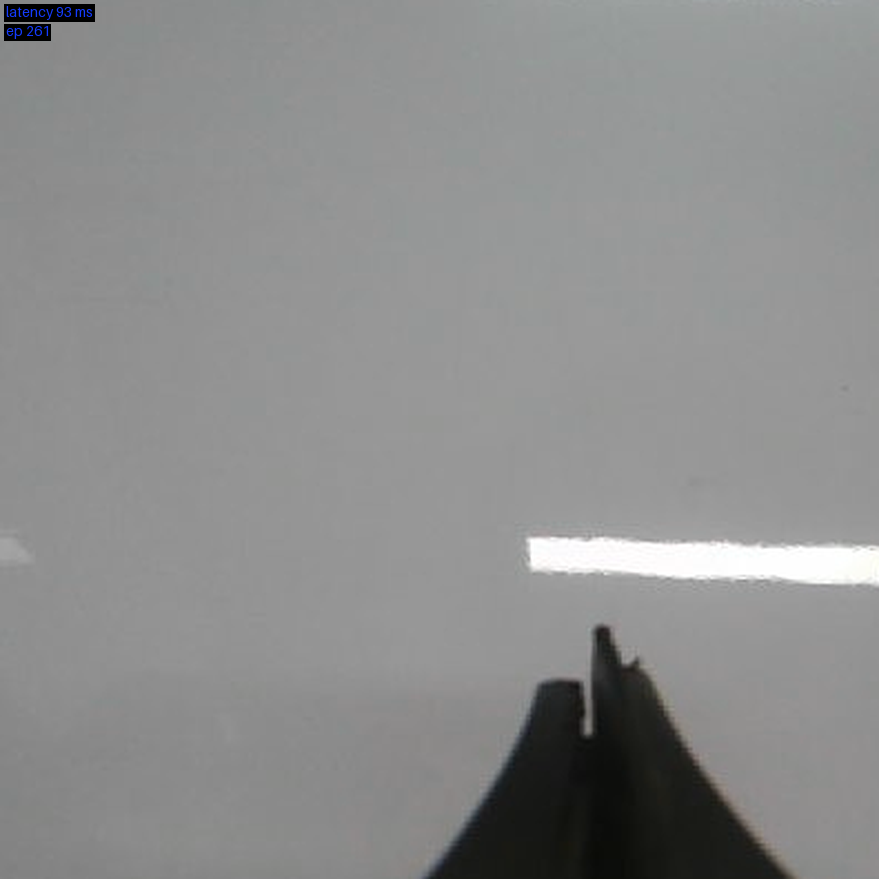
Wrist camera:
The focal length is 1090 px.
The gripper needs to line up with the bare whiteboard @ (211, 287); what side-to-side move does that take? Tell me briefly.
Best guess: 12.2 cm to the left.
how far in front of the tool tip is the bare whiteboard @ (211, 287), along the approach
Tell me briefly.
Close to 24.9 cm.
